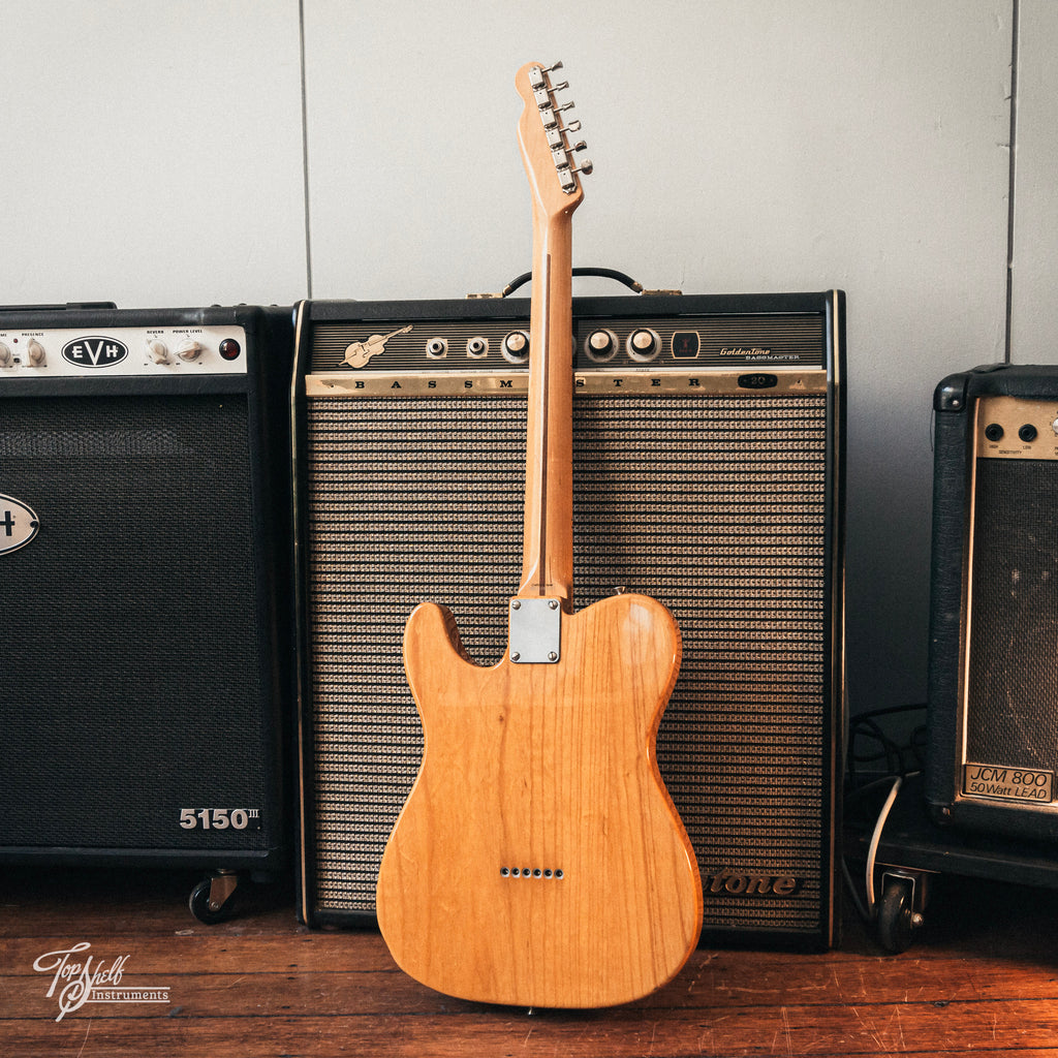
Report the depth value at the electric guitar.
1.36 meters
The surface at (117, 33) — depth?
1.88 meters
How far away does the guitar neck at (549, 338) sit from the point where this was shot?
1.43 meters
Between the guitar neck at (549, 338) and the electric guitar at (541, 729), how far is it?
0.42 meters
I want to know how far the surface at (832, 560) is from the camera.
1.45 meters
